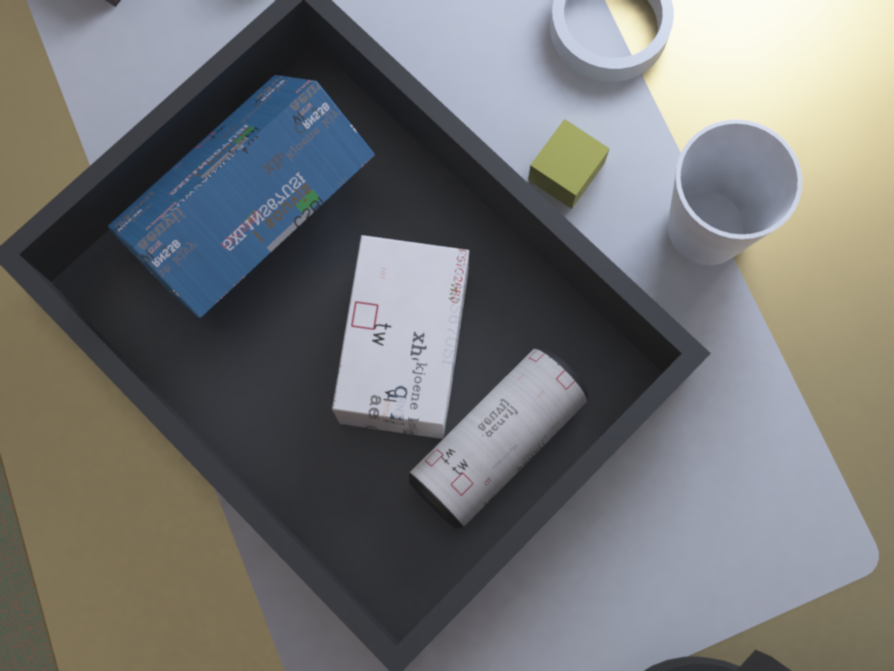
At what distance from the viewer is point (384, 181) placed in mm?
955

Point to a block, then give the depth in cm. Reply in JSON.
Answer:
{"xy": [568, 163], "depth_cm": 92.7}

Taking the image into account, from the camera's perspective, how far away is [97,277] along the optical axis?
0.939 meters

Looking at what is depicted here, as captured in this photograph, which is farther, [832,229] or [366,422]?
[832,229]

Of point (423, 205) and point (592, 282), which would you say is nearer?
point (592, 282)

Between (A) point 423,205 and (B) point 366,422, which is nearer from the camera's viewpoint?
(B) point 366,422

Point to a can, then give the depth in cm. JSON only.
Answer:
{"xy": [498, 437], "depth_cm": 85.8}

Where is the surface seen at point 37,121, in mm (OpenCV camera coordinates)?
(-317, -166, 970)

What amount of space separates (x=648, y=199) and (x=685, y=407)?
6.36 inches

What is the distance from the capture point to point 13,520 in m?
1.548

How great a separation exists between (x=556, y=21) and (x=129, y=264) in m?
0.373

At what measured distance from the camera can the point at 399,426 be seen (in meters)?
0.880

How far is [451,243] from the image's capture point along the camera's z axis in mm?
944

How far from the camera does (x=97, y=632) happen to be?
88.4cm

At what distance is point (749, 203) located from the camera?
36.56 inches

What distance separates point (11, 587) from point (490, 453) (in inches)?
35.67

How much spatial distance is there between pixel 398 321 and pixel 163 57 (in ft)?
0.998

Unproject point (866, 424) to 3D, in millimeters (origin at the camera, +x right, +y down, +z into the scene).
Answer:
(307, 65, 916)

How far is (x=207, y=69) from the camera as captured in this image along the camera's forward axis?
89.8cm
